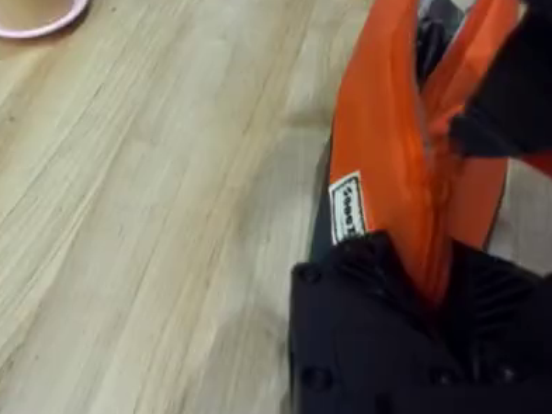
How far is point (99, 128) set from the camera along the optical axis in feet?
1.052

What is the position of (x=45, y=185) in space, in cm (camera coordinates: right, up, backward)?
(-13.4, 1.2, -29.9)

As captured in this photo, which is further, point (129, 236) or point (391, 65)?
point (129, 236)

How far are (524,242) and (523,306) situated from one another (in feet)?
0.451

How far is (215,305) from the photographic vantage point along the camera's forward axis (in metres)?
0.254

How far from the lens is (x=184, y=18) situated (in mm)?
376

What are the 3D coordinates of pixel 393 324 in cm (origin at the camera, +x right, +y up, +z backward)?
(3.2, -3.2, -13.8)

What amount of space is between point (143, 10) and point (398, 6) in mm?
235

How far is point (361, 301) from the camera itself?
0.148 m

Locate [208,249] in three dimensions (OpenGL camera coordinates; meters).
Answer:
(-0.036, -0.022, -0.271)

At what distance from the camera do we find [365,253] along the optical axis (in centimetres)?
16.8

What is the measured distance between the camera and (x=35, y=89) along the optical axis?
0.343 meters

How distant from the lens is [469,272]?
16.0 centimetres

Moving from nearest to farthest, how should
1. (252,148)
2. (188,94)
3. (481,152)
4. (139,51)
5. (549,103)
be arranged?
1. (549,103)
2. (481,152)
3. (252,148)
4. (188,94)
5. (139,51)

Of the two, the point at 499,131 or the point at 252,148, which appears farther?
the point at 252,148

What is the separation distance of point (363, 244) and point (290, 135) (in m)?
0.152

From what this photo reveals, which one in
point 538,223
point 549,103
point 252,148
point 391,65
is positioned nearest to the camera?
point 549,103

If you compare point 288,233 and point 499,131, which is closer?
point 499,131

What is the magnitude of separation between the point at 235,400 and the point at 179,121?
0.173 m

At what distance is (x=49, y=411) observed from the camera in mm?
230

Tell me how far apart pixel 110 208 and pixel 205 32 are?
0.154 meters

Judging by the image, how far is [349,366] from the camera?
12.5cm
